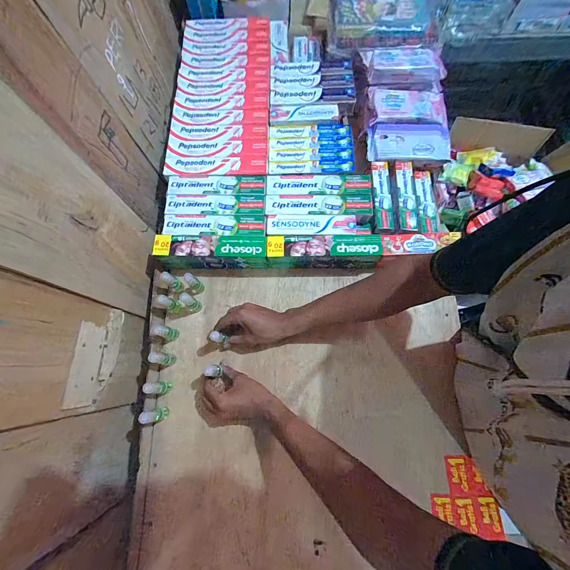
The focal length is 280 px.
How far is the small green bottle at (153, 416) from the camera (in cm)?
50.1
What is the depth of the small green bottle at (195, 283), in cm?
57.2
